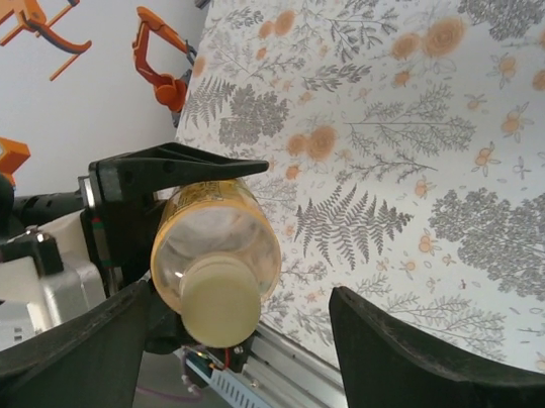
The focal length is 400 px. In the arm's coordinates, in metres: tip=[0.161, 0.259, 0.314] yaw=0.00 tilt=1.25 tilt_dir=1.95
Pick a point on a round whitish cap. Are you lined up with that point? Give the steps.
Round whitish cap: pixel (219, 293)
Going straight down, the gripper lands at: (239, 291)
Gap right in the picture ≈ 0.000 m
Gap up in the picture ≈ -0.001 m
Picture right, in the arm's axes = (cos(yaw), sin(yaw)) = (cos(0.00), sin(0.00)) = (1.000, 0.000)
Picture up, in the arm's axes = (-sin(yaw), cos(yaw)) = (0.000, 1.000)
Move = gap right * picture right + gap up * picture up = 0.000 * (1.000, 0.000) + (-0.001) * (0.000, 1.000) = (0.000, -0.001) m
New position = tip + move = (0.161, 0.259) + (0.000, -0.001) = (0.161, 0.258) m
Distance to move = sqrt(0.000^2 + (-0.001)^2) = 0.001 m
Lined up (within 0.02 m)? 0.001 < 0.02, so yes
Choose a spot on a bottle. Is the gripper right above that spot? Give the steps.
Bottle: pixel (215, 263)
Going straight down, the gripper lands at: (239, 291)
Gap right in the picture ≈ -0.006 m
Gap up in the picture ≈ 0.011 m
Picture right, in the arm's axes = (cos(yaw), sin(yaw)) = (cos(0.00), sin(0.00)) = (1.000, 0.000)
Picture up, in the arm's axes = (-sin(yaw), cos(yaw)) = (0.000, 1.000)
Move = gap right * picture right + gap up * picture up = -0.006 * (1.000, 0.000) + 0.011 * (0.000, 1.000) = (-0.006, 0.011) m
New position = tip + move = (0.161, 0.259) + (-0.006, 0.011) = (0.155, 0.270) m
Distance to move = sqrt((-0.006)^2 + 0.011^2) = 0.013 m
Lined up (within 0.02 m)? 0.013 < 0.02, so yes
